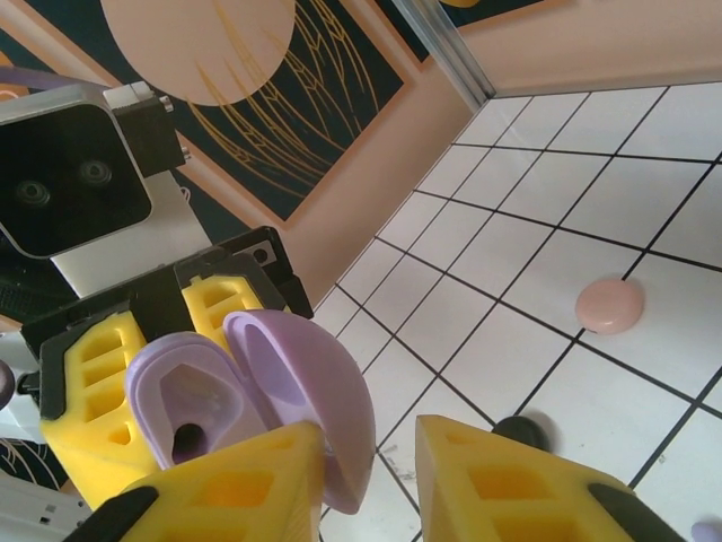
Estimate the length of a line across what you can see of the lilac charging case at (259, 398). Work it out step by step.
True span ≈ 5.1 cm
Edge pixels: (130, 366), (374, 427)
Span in pixels = sqrt((374 - 130)^2 + (427 - 366)^2) = 252 px
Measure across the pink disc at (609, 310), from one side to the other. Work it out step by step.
True span ≈ 4.6 cm
Edge pixels: (609, 279), (609, 333)
Span in pixels = 333 - 279 = 54 px
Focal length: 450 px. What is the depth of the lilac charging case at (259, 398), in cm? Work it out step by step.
Depth = focal length * true span / span in pixels = 450 * 5.1 / 252 = 9.1 cm
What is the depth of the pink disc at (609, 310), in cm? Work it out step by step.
Depth = focal length * true span / span in pixels = 450 * 4.6 / 54 = 38.3 cm
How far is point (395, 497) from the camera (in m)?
0.411
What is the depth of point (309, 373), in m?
0.088
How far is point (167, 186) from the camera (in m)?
0.166
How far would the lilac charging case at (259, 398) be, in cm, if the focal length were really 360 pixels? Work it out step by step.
Depth = focal length * true span / span in pixels = 360 * 5.1 / 252 = 7.3 cm
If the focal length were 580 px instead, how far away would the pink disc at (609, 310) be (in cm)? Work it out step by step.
Depth = focal length * true span / span in pixels = 580 * 4.6 / 54 = 49.4 cm
